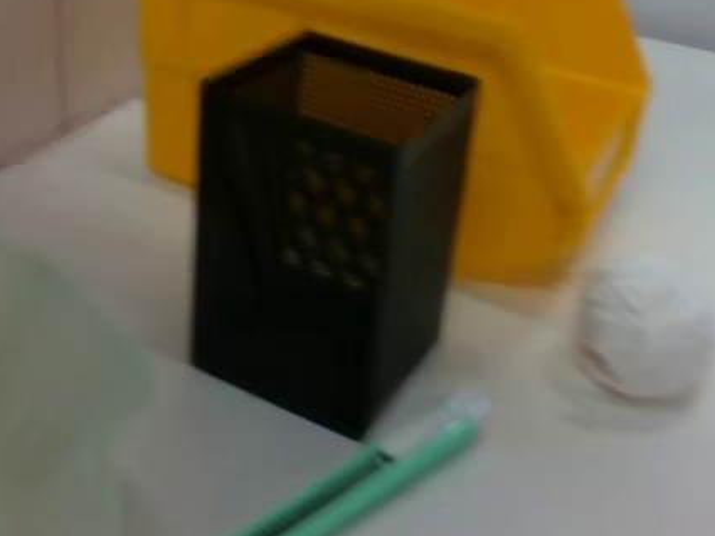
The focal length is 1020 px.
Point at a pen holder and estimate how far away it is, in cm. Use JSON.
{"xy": [337, 141], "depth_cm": 30.6}
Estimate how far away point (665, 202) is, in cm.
52.4
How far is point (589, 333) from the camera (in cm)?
37.5
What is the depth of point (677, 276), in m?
0.377
